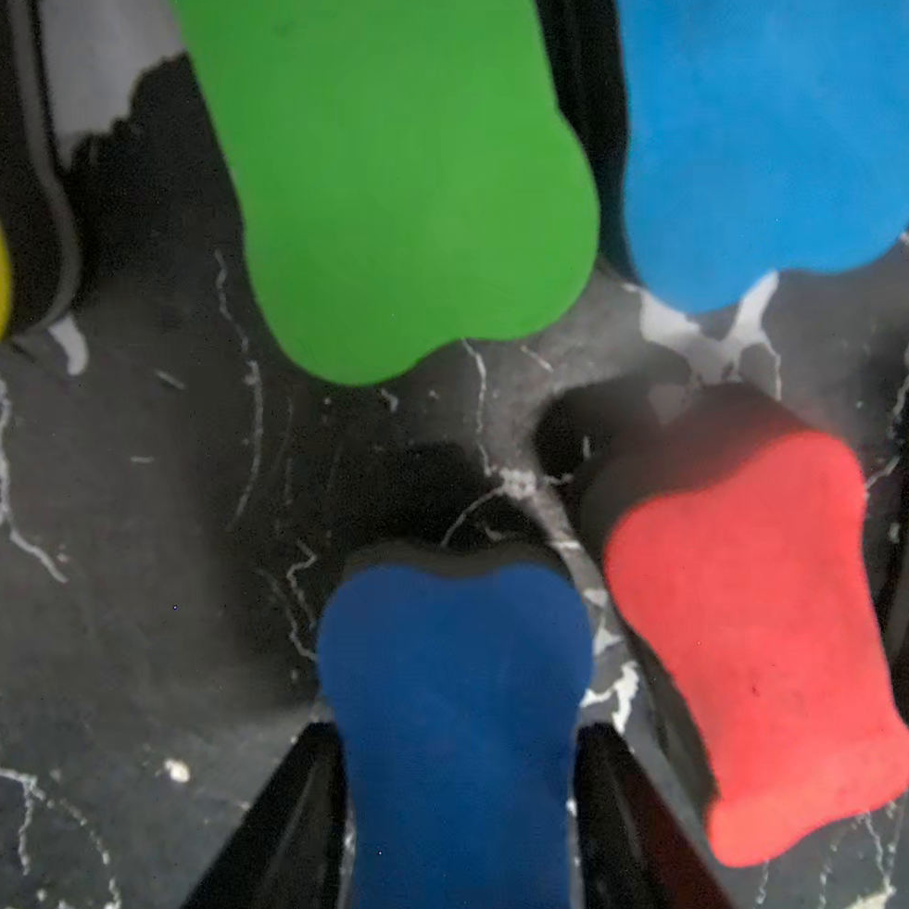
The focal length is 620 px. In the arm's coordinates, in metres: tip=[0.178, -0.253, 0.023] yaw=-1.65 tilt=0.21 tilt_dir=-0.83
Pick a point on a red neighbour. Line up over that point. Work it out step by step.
Red neighbour: at (762, 632)
Spot straight below the gripper: (467, 757)
Gap right in the image ≈ 0.043 m
Gap up in the image ≈ 0.019 m
Image right, in the arm's axes = (cos(yaw), sin(yaw)) = (cos(-1.65), sin(-1.65)) = (-0.079, -0.997)
Image up, in the arm's axes = (-sin(yaw), cos(yaw)) = (0.997, -0.079)
Move = gap right · image right + gap up · image up = 0.043 · (-0.079, -0.997) + 0.019 · (0.997, -0.079) = (0.016, -0.044) m
Target = tip + move = (0.178, -0.253) + (0.016, -0.044) = (0.194, -0.297) m
Distance to move = √(0.016² + (-0.044)²) = 0.047 m
Lined up before the move (within 0.02 m)? 0.047 ≥ 0.02, so no
